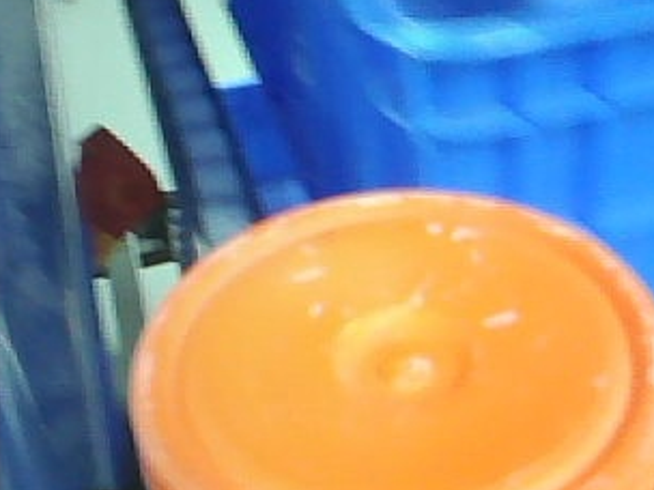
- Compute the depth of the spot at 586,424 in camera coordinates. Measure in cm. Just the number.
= 8.2
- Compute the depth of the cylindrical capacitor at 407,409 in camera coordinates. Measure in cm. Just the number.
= 8.6
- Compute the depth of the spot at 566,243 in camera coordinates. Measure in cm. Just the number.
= 9.8
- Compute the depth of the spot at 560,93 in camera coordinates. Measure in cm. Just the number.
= 32.2
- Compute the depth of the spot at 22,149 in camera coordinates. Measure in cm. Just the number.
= 52.2
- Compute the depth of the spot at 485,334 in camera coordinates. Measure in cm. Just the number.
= 9.1
